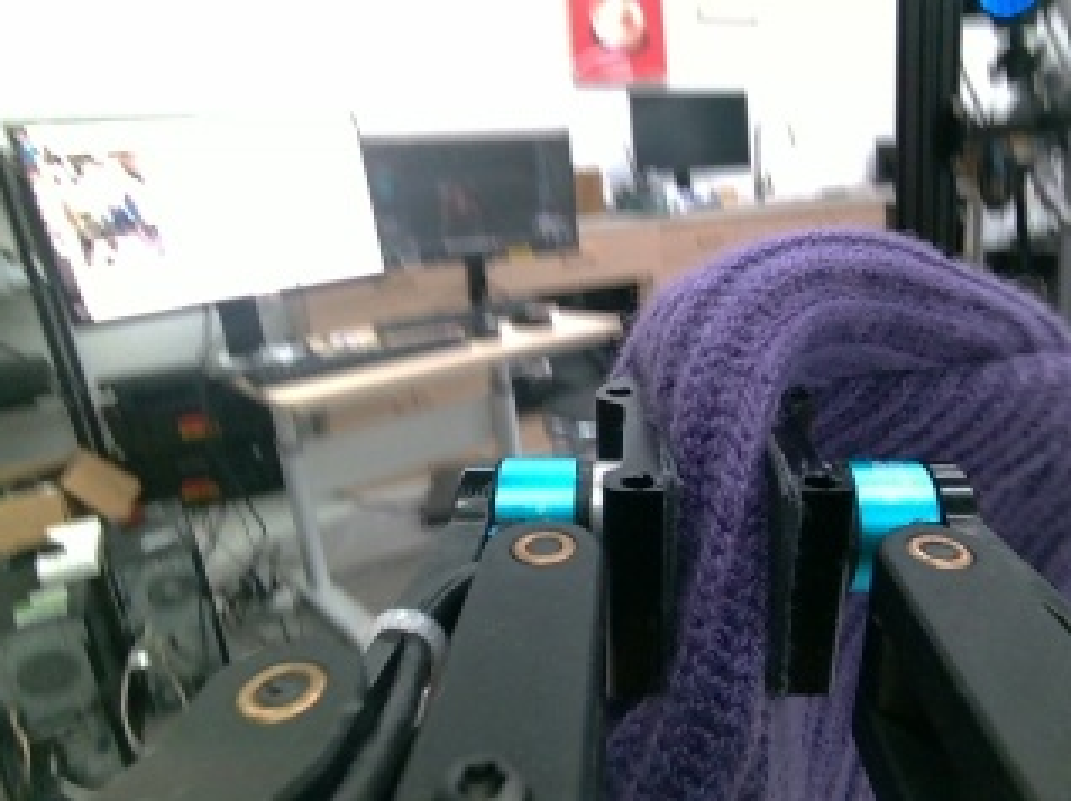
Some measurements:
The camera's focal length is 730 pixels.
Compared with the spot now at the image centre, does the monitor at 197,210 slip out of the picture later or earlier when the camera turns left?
later
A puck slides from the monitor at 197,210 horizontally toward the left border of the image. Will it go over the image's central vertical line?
no
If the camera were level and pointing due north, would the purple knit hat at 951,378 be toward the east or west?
east
